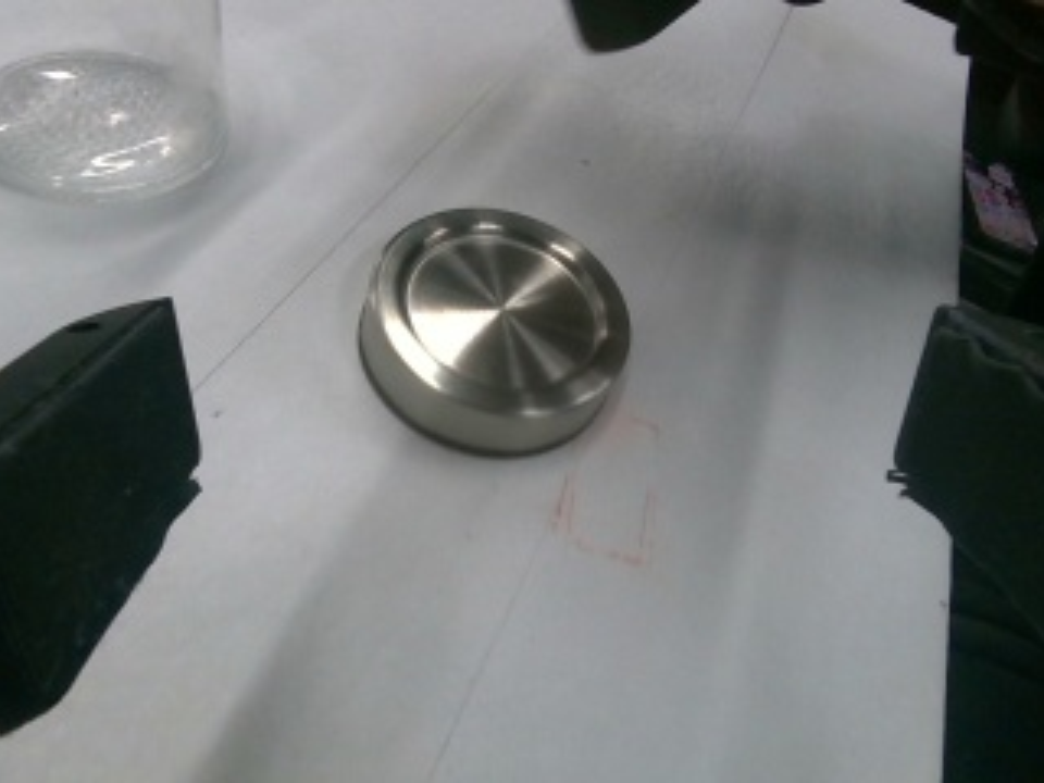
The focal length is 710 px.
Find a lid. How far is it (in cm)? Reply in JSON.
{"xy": [494, 327], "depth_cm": 18.6}
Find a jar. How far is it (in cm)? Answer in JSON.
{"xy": [79, 99], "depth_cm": 20.5}
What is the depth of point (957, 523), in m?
0.079
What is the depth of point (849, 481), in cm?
21.1
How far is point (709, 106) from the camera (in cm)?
31.2
